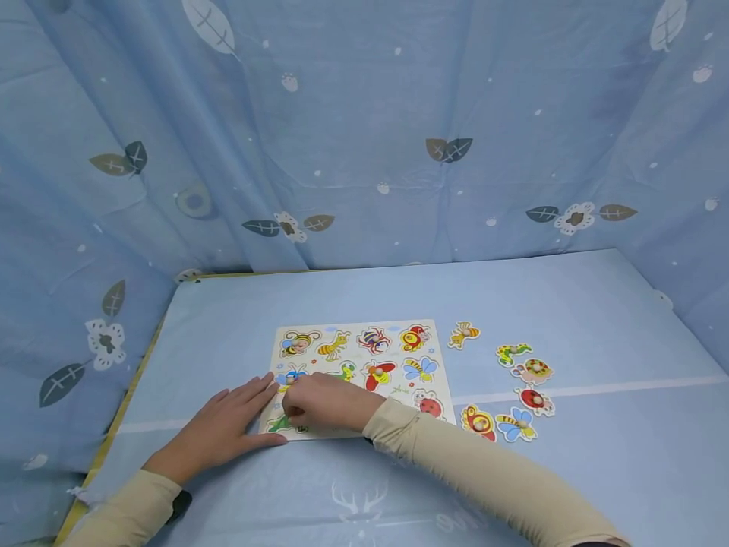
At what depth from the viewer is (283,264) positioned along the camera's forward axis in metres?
0.800

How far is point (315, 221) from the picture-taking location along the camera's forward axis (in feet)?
2.346

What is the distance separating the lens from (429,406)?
563 millimetres

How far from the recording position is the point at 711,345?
60.9cm

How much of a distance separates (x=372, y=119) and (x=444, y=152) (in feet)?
0.446

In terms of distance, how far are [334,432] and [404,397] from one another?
0.123 m

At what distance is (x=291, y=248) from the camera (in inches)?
30.08

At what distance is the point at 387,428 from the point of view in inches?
16.43

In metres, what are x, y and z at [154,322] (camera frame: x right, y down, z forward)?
(-0.395, 0.103, 0.691)

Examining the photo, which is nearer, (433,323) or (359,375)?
(359,375)

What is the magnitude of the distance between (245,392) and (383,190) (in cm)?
43.9

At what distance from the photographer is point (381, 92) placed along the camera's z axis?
0.525 metres

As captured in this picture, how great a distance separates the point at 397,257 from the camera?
79.7 centimetres

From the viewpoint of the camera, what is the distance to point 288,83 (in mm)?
513

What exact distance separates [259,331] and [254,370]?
83 millimetres

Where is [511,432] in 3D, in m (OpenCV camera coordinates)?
(0.221, 0.264, 0.529)

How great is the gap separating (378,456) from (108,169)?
0.640 m

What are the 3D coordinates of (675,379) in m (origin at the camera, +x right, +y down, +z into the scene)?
(0.475, 0.180, 0.529)

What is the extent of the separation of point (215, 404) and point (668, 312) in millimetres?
829
